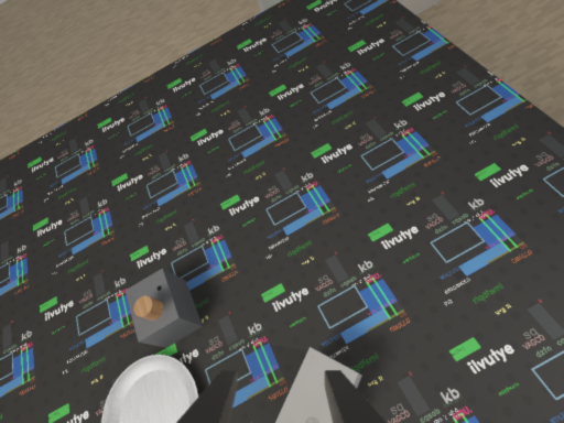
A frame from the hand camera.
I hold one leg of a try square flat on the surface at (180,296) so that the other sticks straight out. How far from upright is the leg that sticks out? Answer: 90°
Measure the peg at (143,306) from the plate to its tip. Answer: 2.8 cm
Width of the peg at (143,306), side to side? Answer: 2.8 cm
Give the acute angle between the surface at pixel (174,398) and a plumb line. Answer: 90°
